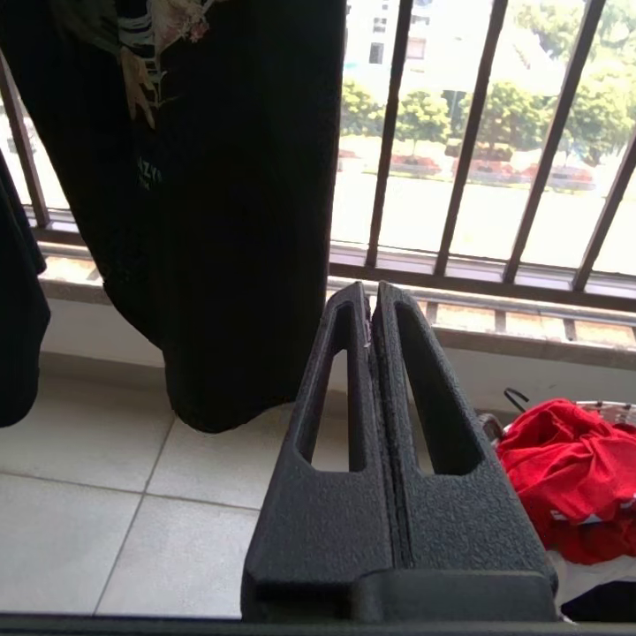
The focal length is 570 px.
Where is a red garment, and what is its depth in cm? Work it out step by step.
Position in the image: (583, 462)
Opposite edges: (554, 400), (635, 555)
Size in the image = √((635 − 554)² + (555 − 400)²) = 175 px
True size ≈ 19.5 cm
Depth = focal length × true size / size in the image = 570 × 19.5 / 175 = 63.5 cm
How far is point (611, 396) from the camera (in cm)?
108.5
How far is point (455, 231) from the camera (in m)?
1.064
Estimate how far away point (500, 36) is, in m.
0.834
